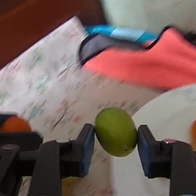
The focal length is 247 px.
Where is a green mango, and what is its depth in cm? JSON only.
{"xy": [116, 136], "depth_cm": 13.5}
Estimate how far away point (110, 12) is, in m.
0.526
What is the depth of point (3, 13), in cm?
37.5
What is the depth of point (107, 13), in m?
0.539
